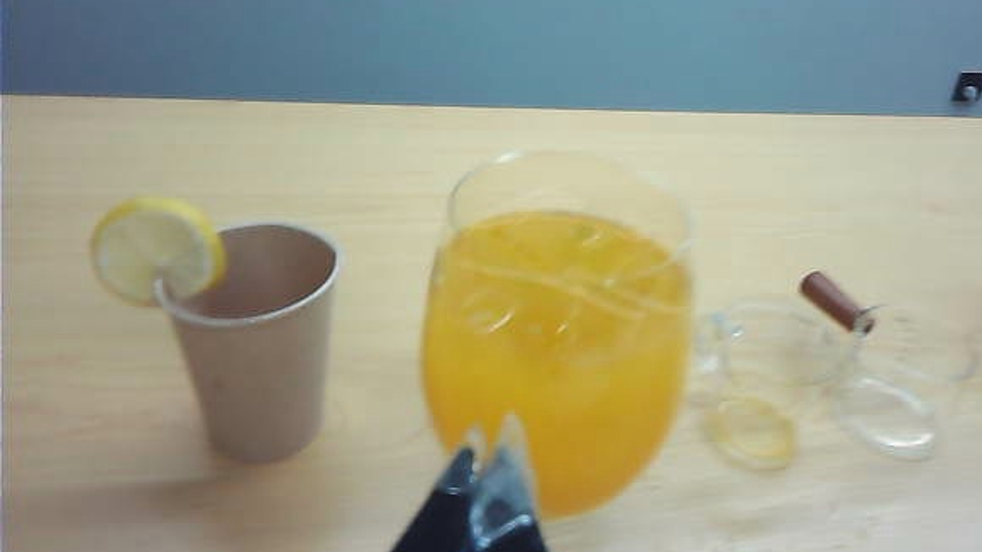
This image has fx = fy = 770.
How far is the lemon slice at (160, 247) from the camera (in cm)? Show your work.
Real size ≈ 5.3 cm
Opposite edges: (92, 263), (220, 234)
Size in pixels = √((220 - 92)² + (263 - 234)²) = 131 px
Distance = focal length × real size / size in pixels = 770 × 5.3 / 131 = 31.2 cm
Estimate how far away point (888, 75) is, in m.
2.144
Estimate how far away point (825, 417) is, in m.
0.424
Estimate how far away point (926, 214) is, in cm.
64.5
